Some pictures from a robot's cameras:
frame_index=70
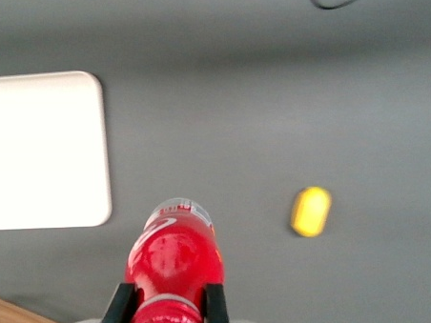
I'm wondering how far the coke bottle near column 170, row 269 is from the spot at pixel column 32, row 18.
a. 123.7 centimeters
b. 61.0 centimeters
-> b. 61.0 centimeters
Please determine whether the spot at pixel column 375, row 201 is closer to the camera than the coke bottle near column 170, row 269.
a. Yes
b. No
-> b. No
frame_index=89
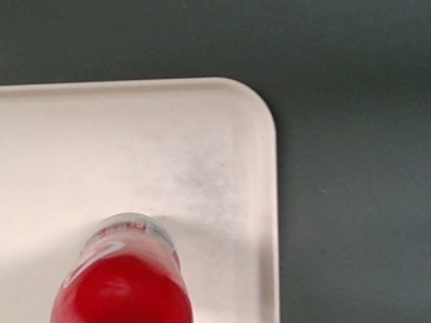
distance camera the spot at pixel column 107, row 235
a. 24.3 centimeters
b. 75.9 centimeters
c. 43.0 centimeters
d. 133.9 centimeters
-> a. 24.3 centimeters
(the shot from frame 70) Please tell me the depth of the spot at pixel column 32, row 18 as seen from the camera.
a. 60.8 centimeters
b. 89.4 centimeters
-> a. 60.8 centimeters
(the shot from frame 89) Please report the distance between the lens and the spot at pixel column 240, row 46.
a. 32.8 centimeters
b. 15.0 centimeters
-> a. 32.8 centimeters
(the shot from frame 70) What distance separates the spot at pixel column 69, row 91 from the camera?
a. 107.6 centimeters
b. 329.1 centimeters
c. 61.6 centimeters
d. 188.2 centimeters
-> c. 61.6 centimeters
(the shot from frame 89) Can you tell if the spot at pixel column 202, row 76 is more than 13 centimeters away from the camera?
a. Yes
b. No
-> a. Yes
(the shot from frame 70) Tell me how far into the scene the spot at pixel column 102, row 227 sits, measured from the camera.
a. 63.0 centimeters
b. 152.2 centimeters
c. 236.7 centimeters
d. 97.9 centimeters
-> a. 63.0 centimeters
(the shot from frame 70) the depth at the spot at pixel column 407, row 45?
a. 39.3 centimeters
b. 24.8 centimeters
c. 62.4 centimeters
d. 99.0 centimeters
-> c. 62.4 centimeters
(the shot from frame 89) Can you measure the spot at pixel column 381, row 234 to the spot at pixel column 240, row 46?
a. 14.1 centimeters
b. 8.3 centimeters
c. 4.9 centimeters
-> a. 14.1 centimeters
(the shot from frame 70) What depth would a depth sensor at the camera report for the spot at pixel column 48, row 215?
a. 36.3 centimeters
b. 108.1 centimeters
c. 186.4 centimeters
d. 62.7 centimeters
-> d. 62.7 centimeters
